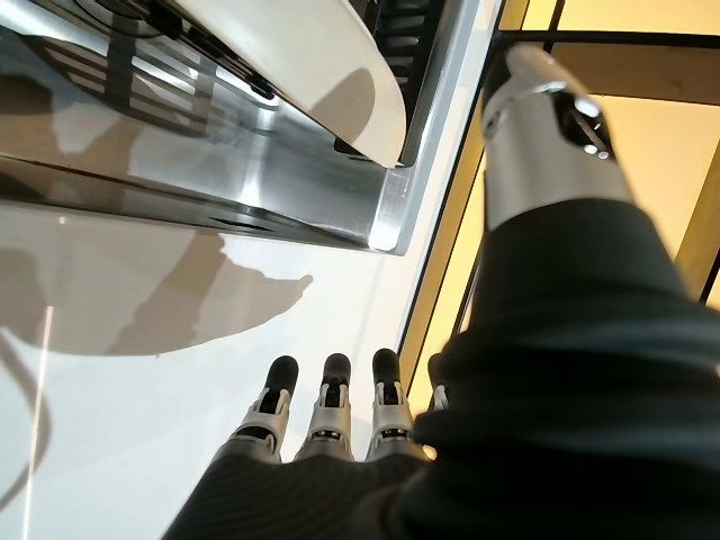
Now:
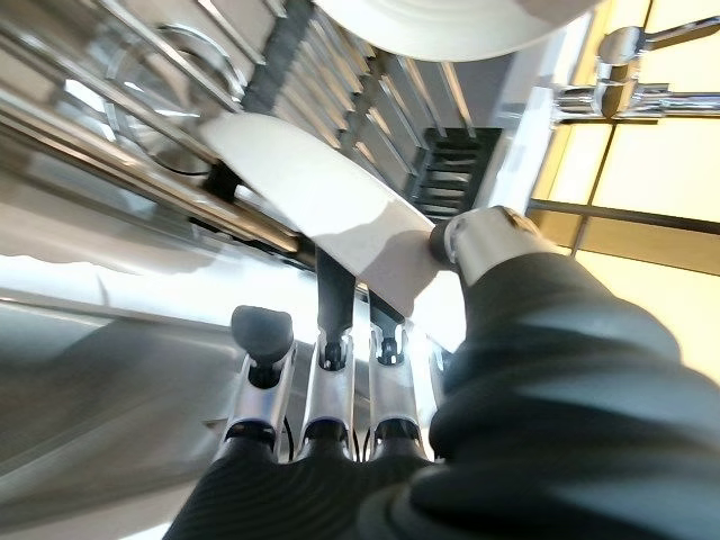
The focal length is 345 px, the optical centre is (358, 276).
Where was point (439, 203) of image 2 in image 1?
[402, 32]
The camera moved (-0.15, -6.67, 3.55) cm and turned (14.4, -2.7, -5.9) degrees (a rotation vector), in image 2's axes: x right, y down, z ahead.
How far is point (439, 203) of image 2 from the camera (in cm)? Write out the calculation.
Same point in image 1: (402, 32)
Lens distortion: small
Without the rotation = (402, 32) rotated by (-14.4, 2.7, 5.9) degrees = (430, 149)
Disparity in y = 149 - 203 = -54 px
Pixels from centre = 149 - 276 = -127 px
Depth = (focal length * move down - pixels from centre * move ahead) / disparity = (345 * (-6.67) - (-127) * 3.55) / (-54) = (-2301.15 - (-450.85)) / (-54) = -1850.3 / (-54) = 34.3 cm
